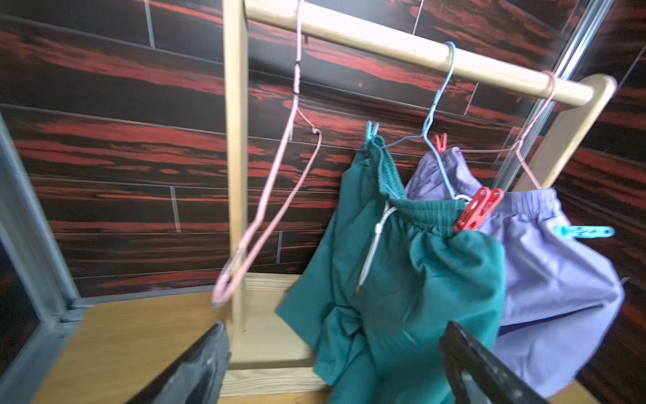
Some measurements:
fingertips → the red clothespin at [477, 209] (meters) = 0.207
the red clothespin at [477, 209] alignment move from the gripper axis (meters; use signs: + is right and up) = 0.150, -0.021
